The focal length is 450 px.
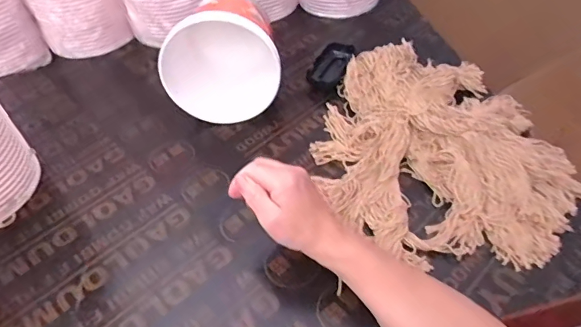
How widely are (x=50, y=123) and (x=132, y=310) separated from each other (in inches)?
15.12

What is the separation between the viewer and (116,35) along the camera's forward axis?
0.827 m

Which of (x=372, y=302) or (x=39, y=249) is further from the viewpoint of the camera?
(x=39, y=249)

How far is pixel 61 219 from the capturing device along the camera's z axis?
0.575m

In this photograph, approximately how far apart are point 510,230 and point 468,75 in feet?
0.906

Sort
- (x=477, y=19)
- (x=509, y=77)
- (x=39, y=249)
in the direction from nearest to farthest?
(x=39, y=249), (x=477, y=19), (x=509, y=77)

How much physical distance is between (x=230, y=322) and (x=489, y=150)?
1.193ft

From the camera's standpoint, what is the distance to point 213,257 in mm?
513

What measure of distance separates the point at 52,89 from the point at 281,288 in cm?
57.7

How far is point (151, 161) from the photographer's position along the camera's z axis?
0.632m

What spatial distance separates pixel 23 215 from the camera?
1.930 feet

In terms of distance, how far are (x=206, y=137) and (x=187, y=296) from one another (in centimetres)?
25.0

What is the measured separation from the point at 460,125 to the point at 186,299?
38.4cm

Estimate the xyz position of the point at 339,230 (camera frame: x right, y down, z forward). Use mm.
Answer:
(48, 65, 440)

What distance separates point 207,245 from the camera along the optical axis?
0.526 m

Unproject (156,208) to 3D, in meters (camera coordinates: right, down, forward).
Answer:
(-0.170, 0.058, 0.576)

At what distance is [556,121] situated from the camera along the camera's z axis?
3.696 ft

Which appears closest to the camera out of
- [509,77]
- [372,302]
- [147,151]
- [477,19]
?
[372,302]

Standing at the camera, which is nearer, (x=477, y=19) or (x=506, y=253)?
(x=506, y=253)

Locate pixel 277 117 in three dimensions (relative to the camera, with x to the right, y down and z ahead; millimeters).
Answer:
(-20, -70, 678)

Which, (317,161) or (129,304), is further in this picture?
(317,161)

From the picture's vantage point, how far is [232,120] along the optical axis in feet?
2.195

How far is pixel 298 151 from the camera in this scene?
2.041 feet
